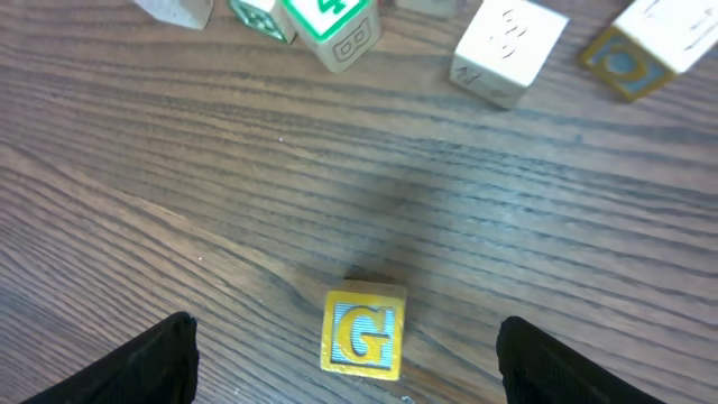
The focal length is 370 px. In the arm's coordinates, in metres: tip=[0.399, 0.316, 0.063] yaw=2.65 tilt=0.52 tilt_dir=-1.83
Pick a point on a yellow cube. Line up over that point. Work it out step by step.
Yellow cube: pixel (362, 329)
Going straight down, the gripper lands at: (369, 303)
Gap right in the picture: about -0.002 m
Gap up in the picture: about -0.009 m
Picture right, in the arm's axes = (cos(yaw), sin(yaw)) = (cos(2.65), sin(2.65)) = (-0.882, 0.472)
Picture up, in the arm's axes = (-sin(yaw), cos(yaw)) = (-0.472, -0.882)
Move = gap right * picture right + gap up * picture up = -0.002 * (-0.882, 0.472) + (-0.009) * (-0.472, -0.882) = (0.006, 0.007) m
Goal = tip + move = (0.399, 0.316) + (0.006, 0.007) = (0.405, 0.323) m
Length of the move = sqrt(0.006^2 + 0.007^2) = 0.009 m
Lined up to begin with (within 0.02 m)? 0.009 < 0.02, so yes
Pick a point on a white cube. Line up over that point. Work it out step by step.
White cube: pixel (514, 29)
Going straight down, the gripper lands at: (369, 303)
Gap right in the picture: about 0.054 m
Gap up in the picture: about 0.102 m
Picture right, in the arm's axes = (cos(yaw), sin(yaw)) = (cos(2.65), sin(2.65)) = (-0.882, 0.472)
Picture up, in the arm's axes = (-sin(yaw), cos(yaw)) = (-0.472, -0.882)
Move = gap right * picture right + gap up * picture up = 0.054 * (-0.882, 0.472) + 0.102 * (-0.472, -0.882) = (-0.096, -0.064) m
Goal = tip + move = (0.399, 0.316) + (-0.096, -0.064) = (0.303, 0.252) m
Length of the move = sqrt((-0.096)^2 + (-0.064)^2) = 0.115 m
Lined up to begin with (within 0.02 m)? 0.115 >= 0.02, so no
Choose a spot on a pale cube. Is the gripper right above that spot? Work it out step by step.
Pale cube: pixel (270, 24)
Going straight down, the gripper lands at: (369, 303)
Gap right in the picture: about -0.048 m
Gap up in the picture: about 0.121 m
Picture right, in the arm's axes = (cos(yaw), sin(yaw)) = (cos(2.65), sin(2.65)) = (-0.882, 0.472)
Picture up, in the arm's axes = (-sin(yaw), cos(yaw)) = (-0.472, -0.882)
Move = gap right * picture right + gap up * picture up = -0.048 * (-0.882, 0.472) + 0.121 * (-0.472, -0.882) = (-0.015, -0.129) m
Goal = tip + move = (0.399, 0.316) + (-0.015, -0.129) = (0.384, 0.187) m
Length of the move = sqrt((-0.015)^2 + (-0.129)^2) = 0.130 m
Lined up (within 0.02 m)? 0.130 >= 0.02, so no
